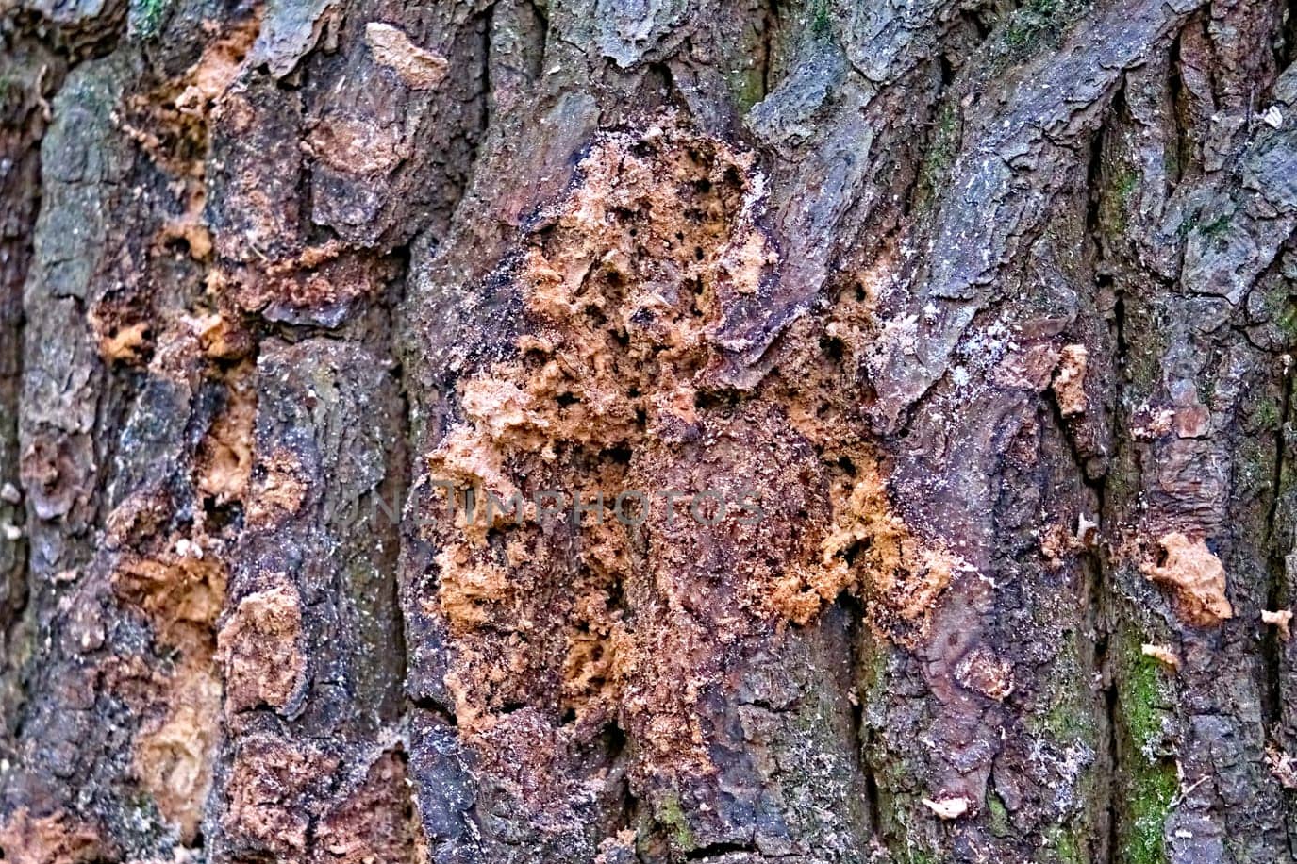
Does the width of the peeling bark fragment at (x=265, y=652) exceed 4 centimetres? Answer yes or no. no
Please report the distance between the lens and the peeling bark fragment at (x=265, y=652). Roughly 48.6 centimetres.
